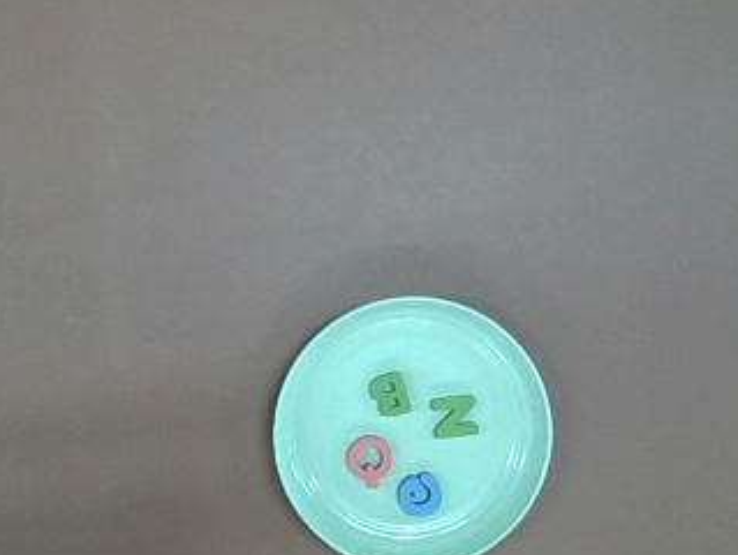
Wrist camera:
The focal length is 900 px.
> More than 50 inches between the camera and the spot at pixel (373, 465)?
a: Yes b: No
b
> At what distance from the camera does the spot at pixel (445, 86) appear?
a: 13.1 inches b: 3.3 inches c: 26.2 inches d: 6.5 inches
c
> Please tell me the depth of the spot at pixel (579, 412) as seen from the camera.
a: 52.6 inches b: 13.6 inches c: 26.7 inches
c
> The spot at pixel (12, 188): less than 10 inches from camera?
a: Yes b: No
b
